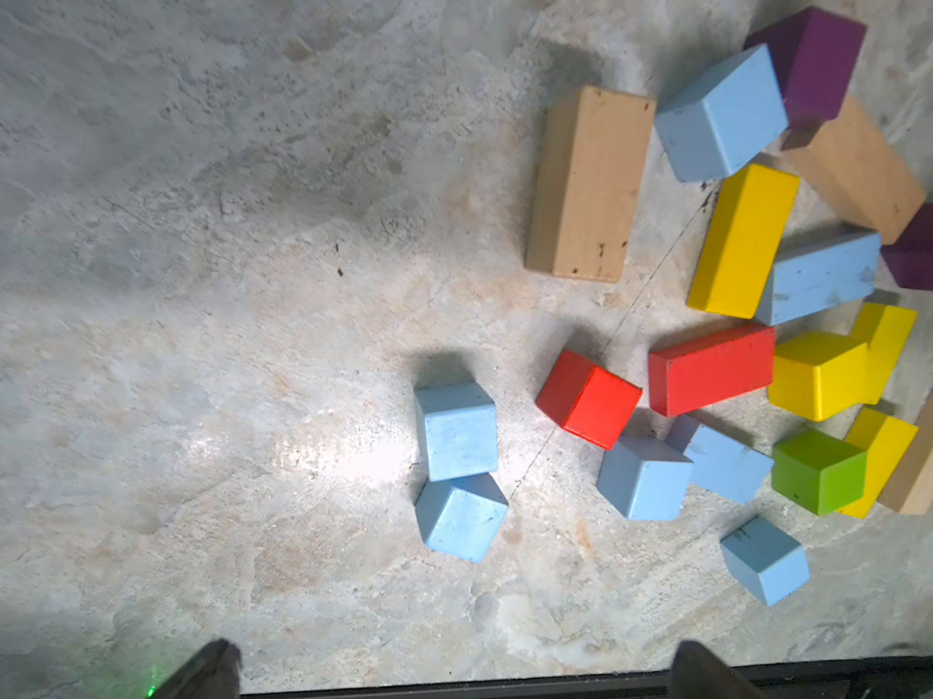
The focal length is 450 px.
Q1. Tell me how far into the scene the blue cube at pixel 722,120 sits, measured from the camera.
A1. about 0.166 metres

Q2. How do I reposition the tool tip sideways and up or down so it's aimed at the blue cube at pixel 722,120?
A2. 0.101 metres to the right / 0.102 metres up

